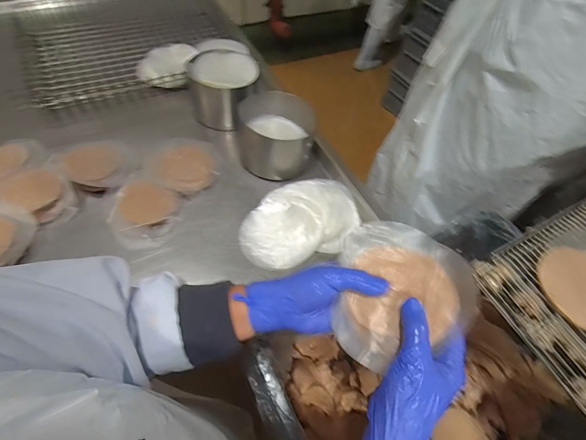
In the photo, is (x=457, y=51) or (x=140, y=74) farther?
(x=140, y=74)

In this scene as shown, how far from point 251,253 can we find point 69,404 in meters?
0.363

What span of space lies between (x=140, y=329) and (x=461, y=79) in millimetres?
654

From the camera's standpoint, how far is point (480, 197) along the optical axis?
0.623m

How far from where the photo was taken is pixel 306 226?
1.797ft

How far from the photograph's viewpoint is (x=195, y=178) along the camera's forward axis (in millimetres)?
569

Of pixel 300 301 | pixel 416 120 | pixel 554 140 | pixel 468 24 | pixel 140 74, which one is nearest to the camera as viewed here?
pixel 300 301

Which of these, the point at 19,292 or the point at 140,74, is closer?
the point at 19,292

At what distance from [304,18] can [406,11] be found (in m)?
0.705

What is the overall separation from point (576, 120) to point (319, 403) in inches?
25.01

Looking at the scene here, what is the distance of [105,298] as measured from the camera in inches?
10.94

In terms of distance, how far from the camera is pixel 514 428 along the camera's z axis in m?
0.508

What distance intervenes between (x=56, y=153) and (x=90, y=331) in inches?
17.84

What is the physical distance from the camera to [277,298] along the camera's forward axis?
12.07 inches

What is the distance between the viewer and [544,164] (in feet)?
1.784

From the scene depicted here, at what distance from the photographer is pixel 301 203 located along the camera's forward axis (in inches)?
22.29

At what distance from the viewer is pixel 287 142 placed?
0.565 metres

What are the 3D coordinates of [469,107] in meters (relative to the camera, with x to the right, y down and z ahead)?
(0.327, -0.208, 0.568)

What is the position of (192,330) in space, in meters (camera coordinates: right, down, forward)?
(-0.102, 0.111, 0.309)

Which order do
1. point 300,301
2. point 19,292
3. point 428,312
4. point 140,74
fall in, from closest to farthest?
1. point 19,292
2. point 428,312
3. point 300,301
4. point 140,74

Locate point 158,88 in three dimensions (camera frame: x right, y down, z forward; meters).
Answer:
(-0.312, -0.304, 0.709)

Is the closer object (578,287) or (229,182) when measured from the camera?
(578,287)

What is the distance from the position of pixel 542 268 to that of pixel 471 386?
254 millimetres
